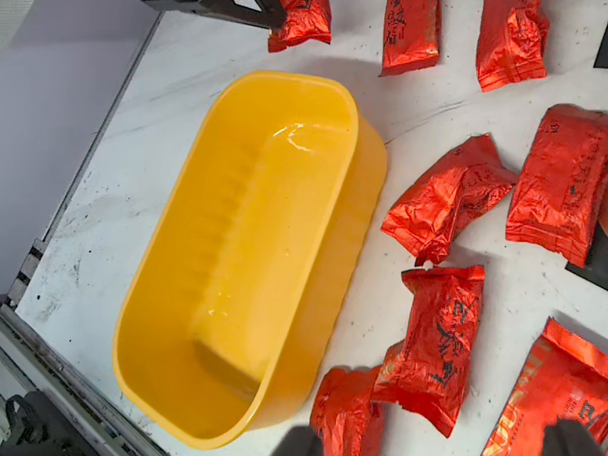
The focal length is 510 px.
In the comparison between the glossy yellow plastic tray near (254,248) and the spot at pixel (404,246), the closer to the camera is the spot at pixel (404,246).
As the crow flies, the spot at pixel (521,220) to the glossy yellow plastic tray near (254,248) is 24 centimetres.
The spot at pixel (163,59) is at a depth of 65 centimetres.
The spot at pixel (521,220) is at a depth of 31 centimetres.
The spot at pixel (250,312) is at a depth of 45 centimetres.
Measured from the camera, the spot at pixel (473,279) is 32 centimetres away.
